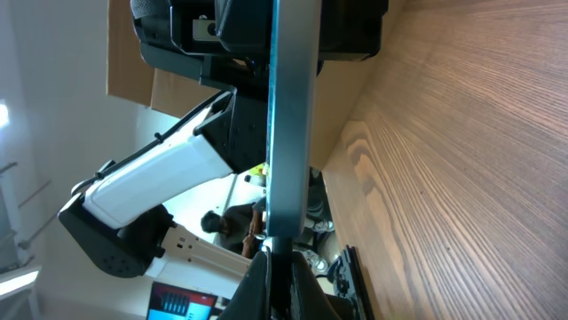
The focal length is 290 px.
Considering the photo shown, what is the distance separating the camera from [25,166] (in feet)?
8.560

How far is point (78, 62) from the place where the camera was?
2362 millimetres

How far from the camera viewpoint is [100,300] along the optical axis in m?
3.240

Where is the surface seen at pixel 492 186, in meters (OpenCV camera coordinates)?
(0.242, 0.031, 0.327)

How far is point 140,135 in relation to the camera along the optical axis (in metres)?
2.604

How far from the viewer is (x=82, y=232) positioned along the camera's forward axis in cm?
30.8

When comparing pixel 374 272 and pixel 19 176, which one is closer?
pixel 374 272

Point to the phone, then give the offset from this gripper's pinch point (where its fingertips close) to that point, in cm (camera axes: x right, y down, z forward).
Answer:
[290, 116], offset (0.2, -4.2, -4.4)

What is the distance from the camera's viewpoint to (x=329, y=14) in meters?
0.105

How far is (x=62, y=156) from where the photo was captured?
264.3 cm

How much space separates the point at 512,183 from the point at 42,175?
3470mm

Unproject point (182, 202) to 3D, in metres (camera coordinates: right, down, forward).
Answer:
(-0.978, 0.425, 2.841)

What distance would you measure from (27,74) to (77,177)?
954 mm

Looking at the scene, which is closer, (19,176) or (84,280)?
(19,176)

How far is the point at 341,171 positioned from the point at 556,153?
1.730ft

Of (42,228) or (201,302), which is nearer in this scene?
(201,302)

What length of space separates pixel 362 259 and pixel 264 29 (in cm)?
52.4

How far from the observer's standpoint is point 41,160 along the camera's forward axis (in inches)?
103.84
